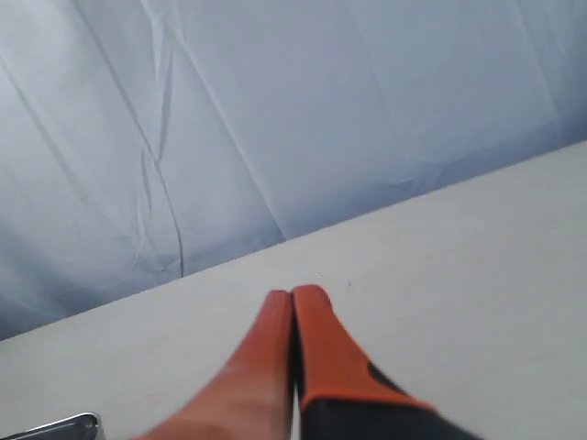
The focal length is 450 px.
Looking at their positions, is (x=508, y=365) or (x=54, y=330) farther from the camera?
(x=54, y=330)

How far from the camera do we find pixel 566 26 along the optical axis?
622 millimetres

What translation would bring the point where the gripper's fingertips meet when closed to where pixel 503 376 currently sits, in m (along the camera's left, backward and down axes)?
(-0.167, -0.244, 0.107)

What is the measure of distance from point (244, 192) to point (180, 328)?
0.258m

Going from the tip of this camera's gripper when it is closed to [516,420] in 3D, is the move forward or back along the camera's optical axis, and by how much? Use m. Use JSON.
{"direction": "forward", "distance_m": 0.207}

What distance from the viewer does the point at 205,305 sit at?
2.179 ft

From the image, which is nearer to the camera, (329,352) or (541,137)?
(329,352)

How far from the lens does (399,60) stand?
0.661 meters

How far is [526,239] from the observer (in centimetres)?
51.3

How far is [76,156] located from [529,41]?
0.733m

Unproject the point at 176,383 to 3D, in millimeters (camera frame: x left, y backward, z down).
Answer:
(134, -527, 213)

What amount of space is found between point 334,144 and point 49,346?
0.568 metres

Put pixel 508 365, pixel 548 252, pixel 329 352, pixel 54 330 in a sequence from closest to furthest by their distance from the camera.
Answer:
pixel 329 352
pixel 508 365
pixel 548 252
pixel 54 330

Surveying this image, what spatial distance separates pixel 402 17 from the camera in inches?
25.01

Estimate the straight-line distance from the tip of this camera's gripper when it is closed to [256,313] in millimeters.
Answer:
489

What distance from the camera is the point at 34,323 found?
3.230 ft

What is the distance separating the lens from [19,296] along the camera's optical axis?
0.952 meters

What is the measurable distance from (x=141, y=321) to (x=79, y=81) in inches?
15.38

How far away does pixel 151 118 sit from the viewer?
0.741m

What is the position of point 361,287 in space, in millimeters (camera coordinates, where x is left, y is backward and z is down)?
(-85, -550, 106)

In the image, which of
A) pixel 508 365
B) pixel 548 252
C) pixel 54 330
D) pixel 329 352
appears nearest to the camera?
pixel 329 352

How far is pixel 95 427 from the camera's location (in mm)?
426

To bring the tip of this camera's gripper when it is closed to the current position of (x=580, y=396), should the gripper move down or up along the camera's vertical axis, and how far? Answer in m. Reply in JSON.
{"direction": "down", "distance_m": 0.107}

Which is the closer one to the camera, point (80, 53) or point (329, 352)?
point (329, 352)

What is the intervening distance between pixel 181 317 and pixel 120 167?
11.58 inches

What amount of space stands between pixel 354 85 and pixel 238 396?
0.654m

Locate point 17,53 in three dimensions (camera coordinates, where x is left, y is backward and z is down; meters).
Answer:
(0.428, -0.712, -0.229)
